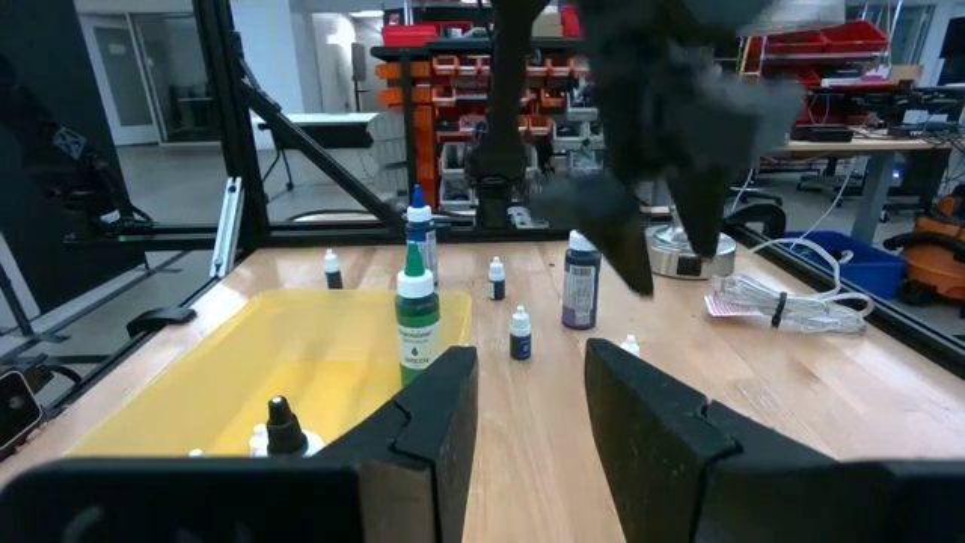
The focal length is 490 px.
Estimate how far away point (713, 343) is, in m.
0.454
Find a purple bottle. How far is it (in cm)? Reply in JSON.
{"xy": [581, 279], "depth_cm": 46.3}
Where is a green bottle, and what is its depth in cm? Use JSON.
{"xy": [416, 299], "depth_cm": 36.2}
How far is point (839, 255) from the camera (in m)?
2.456
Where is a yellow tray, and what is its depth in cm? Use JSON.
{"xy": [306, 346], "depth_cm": 43.5}
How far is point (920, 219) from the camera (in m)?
2.342
